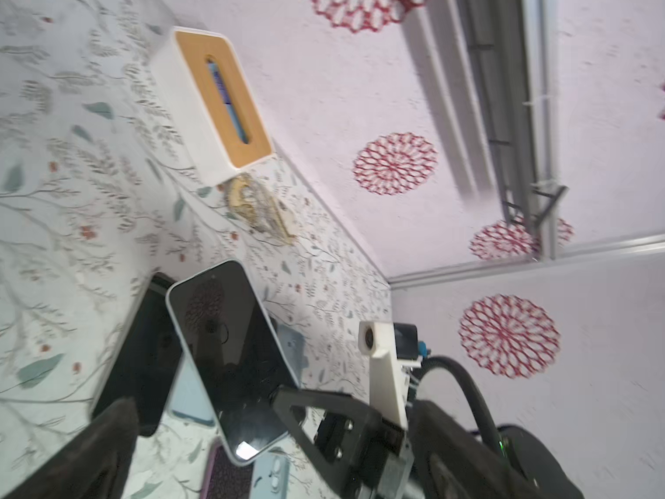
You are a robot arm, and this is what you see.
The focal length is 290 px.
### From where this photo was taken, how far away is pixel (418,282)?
1.054 m

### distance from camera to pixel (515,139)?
0.523 m

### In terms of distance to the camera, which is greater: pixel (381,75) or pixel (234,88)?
pixel (381,75)

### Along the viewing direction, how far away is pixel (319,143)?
0.625 m

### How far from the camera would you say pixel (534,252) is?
0.928 m

